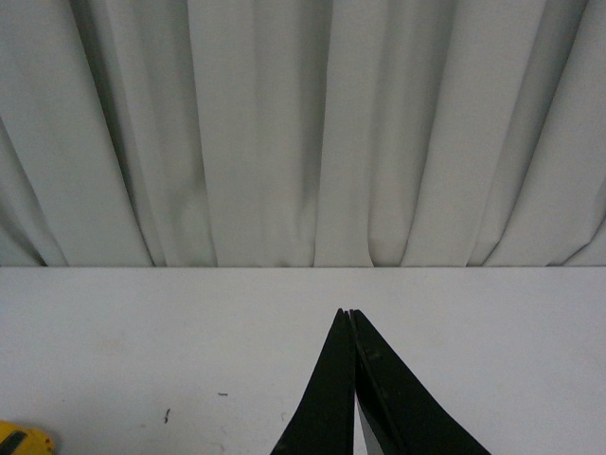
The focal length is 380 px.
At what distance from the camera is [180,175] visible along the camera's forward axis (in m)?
0.479

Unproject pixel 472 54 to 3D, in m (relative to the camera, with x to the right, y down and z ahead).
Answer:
(0.168, -0.176, 0.371)

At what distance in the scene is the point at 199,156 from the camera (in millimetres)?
469

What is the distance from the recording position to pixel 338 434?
60mm

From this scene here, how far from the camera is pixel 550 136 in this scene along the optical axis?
16.82 inches

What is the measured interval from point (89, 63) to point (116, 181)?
0.455 ft

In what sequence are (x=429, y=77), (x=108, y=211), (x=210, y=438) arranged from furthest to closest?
(x=108, y=211)
(x=429, y=77)
(x=210, y=438)

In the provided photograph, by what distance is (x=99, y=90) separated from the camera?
0.442 meters

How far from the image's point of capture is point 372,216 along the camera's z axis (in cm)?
50.8

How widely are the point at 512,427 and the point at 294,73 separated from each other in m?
0.416

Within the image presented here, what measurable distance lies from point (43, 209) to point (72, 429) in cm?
29.4

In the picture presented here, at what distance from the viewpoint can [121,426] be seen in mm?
356

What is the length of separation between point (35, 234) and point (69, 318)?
147mm

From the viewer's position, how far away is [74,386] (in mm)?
395

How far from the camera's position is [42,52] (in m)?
0.385

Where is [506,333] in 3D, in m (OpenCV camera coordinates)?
(0.249, 0.124, 0.460)

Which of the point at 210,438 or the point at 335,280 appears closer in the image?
the point at 210,438

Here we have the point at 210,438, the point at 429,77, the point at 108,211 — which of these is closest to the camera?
the point at 210,438

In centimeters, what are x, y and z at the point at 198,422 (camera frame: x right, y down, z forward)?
(-10.1, 18.2, 35.9)

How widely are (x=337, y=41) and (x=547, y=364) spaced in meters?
0.418

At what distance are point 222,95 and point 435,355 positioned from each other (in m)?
0.375

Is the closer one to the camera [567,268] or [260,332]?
[260,332]
